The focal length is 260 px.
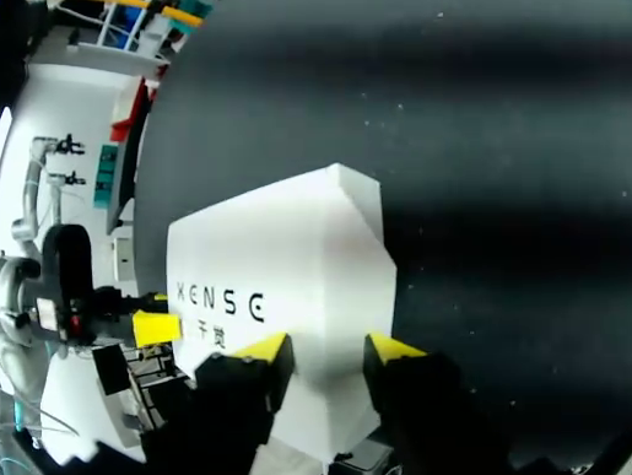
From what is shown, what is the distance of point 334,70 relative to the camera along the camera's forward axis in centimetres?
15.5

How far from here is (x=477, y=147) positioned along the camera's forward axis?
0.323 feet

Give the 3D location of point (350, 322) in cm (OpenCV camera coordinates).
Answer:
(1.5, 3.6, 10.6)

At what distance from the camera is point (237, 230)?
139 mm

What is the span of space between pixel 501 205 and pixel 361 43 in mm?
140

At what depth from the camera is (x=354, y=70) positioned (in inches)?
5.68

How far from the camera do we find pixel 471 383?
0.095 m

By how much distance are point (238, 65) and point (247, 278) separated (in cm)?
26.0

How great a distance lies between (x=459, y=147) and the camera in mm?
105

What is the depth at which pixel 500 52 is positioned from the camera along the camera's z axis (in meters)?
0.083

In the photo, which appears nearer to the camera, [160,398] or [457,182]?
[457,182]

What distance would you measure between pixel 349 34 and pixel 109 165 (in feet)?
7.162

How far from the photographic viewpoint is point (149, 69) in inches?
92.50

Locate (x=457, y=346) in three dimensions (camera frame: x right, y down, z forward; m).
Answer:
(0.068, 0.053, 0.103)

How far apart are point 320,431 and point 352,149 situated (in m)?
0.153

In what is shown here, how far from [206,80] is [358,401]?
1.371ft

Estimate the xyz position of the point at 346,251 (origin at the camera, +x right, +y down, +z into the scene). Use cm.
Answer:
(1.3, 0.6, 10.6)

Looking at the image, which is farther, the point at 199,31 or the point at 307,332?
the point at 199,31

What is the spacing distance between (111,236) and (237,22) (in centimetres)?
302.1

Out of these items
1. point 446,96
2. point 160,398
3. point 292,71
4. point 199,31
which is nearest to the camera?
point 446,96

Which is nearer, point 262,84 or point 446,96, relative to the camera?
point 446,96

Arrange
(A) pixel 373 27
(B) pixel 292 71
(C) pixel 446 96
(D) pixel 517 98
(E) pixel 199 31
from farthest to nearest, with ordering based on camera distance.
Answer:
(E) pixel 199 31, (B) pixel 292 71, (A) pixel 373 27, (C) pixel 446 96, (D) pixel 517 98

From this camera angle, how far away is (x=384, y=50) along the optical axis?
5.08 inches
